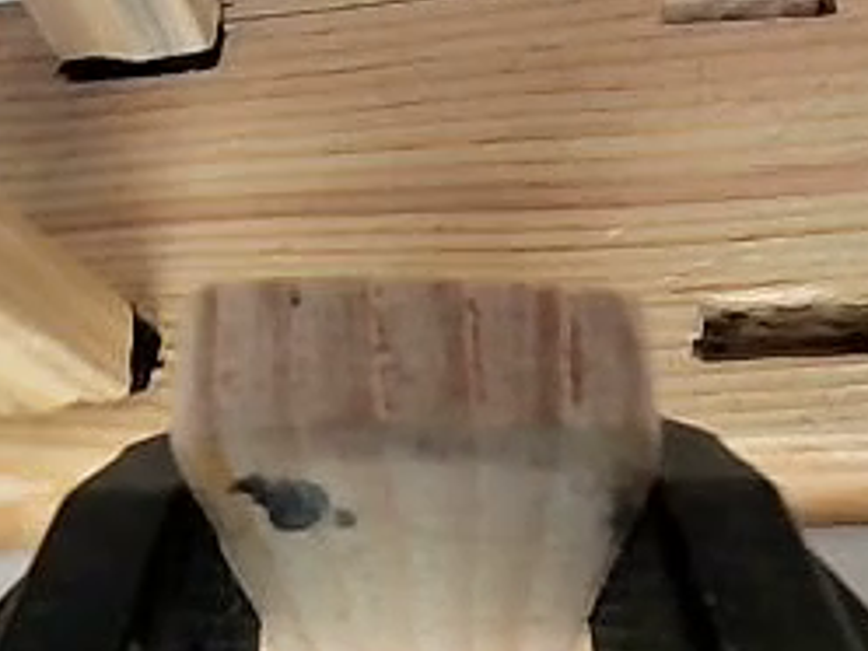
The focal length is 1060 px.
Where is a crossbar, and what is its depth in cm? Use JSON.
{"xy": [425, 474], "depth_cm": 7.1}
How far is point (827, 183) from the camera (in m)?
0.183
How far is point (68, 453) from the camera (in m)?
0.176
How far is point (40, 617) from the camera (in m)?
0.066
